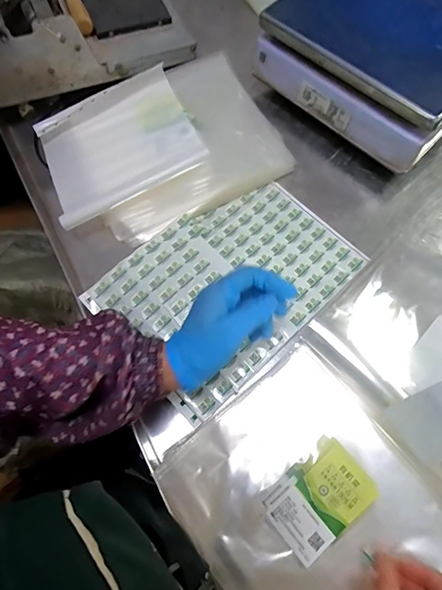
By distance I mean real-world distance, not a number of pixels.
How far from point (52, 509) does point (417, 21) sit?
0.647 meters

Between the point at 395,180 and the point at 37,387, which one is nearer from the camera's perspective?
the point at 37,387

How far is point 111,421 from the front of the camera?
32.8cm

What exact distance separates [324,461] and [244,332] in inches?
7.05

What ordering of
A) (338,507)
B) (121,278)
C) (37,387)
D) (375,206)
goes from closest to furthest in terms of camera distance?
(37,387)
(338,507)
(121,278)
(375,206)

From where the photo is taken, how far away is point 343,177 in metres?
0.552

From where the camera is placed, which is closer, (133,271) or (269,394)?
(269,394)

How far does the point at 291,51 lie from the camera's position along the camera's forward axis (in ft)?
1.755

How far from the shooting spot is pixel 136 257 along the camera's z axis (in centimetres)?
48.2

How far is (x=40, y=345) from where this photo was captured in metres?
0.318

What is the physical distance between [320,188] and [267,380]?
0.950 ft

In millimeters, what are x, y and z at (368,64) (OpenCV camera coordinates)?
(182, -283, 472)

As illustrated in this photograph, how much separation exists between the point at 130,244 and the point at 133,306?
0.328ft

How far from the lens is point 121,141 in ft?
1.815

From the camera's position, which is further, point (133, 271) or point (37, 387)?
point (133, 271)

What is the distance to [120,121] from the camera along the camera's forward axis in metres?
0.573

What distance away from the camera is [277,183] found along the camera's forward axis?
1.800ft

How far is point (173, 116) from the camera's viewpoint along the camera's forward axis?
1.868ft

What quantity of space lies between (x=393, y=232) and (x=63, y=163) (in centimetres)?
47.8

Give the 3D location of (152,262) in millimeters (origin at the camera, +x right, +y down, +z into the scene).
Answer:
(-85, -41, 478)

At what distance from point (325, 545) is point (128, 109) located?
613 mm

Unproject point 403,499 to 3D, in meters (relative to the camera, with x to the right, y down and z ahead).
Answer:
(0.184, 0.206, 0.387)

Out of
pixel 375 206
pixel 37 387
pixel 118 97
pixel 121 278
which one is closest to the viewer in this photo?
pixel 37 387
